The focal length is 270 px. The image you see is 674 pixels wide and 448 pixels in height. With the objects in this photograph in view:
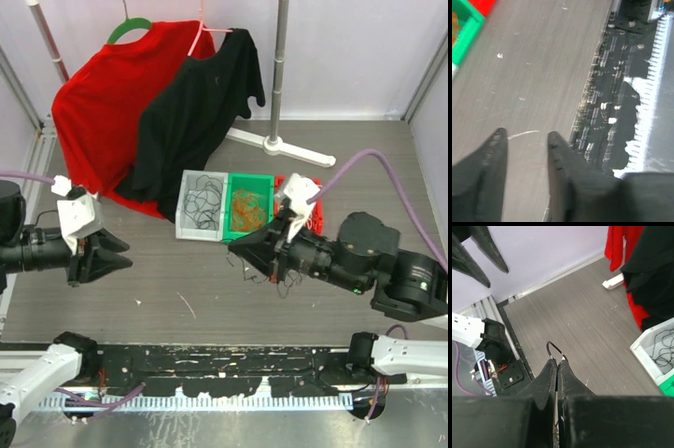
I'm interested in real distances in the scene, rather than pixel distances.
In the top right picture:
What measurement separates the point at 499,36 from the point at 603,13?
0.239m

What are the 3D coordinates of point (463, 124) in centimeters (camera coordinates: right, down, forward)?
(-19.3, 2.6, 50.5)

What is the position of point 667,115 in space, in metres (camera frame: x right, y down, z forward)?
(0.204, 0.009, 0.557)

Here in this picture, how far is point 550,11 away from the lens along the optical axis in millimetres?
595

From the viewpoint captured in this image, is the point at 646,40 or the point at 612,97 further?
the point at 646,40

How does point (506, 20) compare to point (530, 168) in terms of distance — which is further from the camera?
point (506, 20)

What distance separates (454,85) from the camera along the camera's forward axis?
1.718ft

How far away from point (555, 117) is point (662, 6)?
0.360m

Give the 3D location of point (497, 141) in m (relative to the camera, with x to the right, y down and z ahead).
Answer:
(-0.029, 0.014, 0.117)

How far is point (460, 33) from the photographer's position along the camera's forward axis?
19.93 inches

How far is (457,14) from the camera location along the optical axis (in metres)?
0.539

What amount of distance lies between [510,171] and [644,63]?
352 millimetres

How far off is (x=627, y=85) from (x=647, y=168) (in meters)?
0.167

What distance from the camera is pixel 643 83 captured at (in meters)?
0.570

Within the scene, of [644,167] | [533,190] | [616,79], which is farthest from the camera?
[616,79]

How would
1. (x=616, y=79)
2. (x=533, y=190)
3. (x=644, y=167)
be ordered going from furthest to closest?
(x=616, y=79) > (x=644, y=167) > (x=533, y=190)

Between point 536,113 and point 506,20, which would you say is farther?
point 506,20

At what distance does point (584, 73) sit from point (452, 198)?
53.1 centimetres

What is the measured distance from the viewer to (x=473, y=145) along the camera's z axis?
497 millimetres

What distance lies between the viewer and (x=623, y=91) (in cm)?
55.9

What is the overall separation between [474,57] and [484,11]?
0.100 meters

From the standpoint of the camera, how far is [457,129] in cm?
50.1

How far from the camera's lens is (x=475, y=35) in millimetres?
543
